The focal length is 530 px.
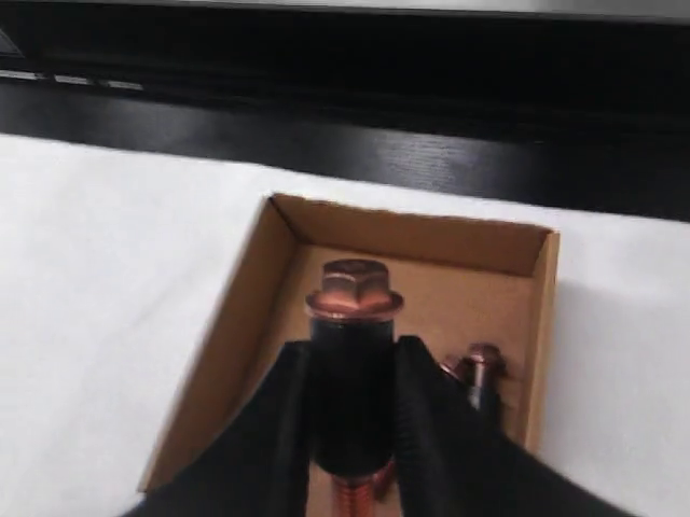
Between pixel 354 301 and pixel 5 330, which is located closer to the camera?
pixel 354 301

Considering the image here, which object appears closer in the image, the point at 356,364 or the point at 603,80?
the point at 356,364

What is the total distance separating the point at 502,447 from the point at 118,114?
1.448ft

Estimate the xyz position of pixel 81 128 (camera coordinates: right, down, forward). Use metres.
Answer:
(-0.221, -0.088, 0.439)

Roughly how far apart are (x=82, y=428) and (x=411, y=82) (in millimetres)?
306

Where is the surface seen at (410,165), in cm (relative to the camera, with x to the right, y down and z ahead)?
(4.1, -4.8, 35.8)

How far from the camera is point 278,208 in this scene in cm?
29.4

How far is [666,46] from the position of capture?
30.9cm

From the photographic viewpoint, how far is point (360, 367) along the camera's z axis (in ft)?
0.329

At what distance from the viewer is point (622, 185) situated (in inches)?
12.46

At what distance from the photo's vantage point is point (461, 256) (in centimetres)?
28.9

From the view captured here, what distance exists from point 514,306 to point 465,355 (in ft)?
0.128

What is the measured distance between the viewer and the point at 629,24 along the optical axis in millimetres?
308

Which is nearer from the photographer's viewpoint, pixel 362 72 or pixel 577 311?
pixel 577 311

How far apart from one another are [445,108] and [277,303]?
19.3cm

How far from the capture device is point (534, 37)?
1.097ft

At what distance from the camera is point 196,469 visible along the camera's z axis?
0.076 metres
